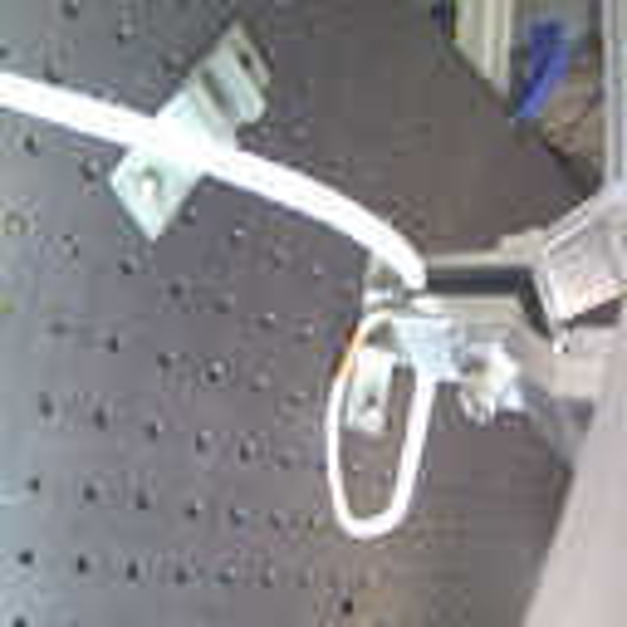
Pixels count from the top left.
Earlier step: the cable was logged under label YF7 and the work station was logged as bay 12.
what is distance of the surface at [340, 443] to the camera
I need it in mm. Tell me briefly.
About 295 mm from the camera.
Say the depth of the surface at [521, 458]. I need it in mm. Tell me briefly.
420 mm.
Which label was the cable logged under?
YF7
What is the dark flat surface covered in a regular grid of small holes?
A perforated metal tabletop
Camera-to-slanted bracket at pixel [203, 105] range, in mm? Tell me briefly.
208 mm or so.
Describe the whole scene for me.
A dark work surface with rows of holes fills most of the view, with metal brackets fixed to it. A thick white cable crosses over one bracket towards metal gripper-like parts on the right, and a smaller white loop hangs below them. A blue object and some thin dark wires are visible in the background at the top right.
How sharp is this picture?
Blurry and low resolution
